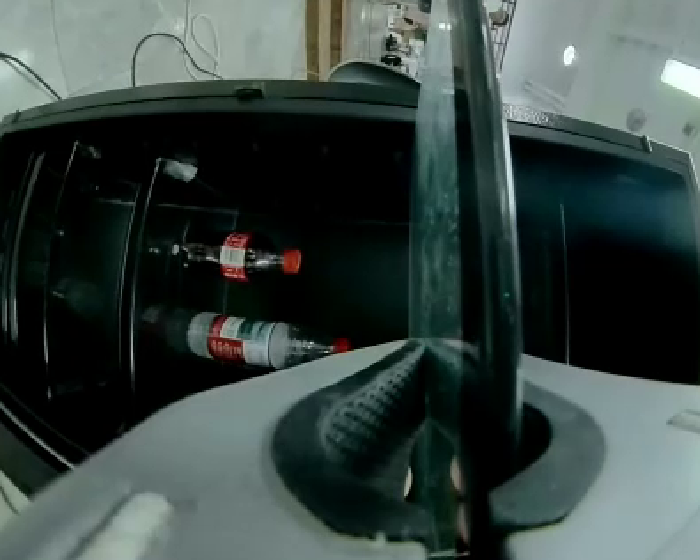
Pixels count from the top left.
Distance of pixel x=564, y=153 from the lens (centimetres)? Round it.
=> The camera is 16 centimetres from pixel x=564, y=153.
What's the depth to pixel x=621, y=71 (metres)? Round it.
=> Pixel x=621, y=71 sits about 1.12 metres away.
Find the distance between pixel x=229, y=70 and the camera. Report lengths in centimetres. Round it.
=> I'd estimate 84 centimetres.
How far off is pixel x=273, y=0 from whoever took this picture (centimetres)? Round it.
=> The depth is 89 centimetres.
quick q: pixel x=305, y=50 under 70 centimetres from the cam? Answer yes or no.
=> No
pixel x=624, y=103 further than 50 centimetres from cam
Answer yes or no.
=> Yes
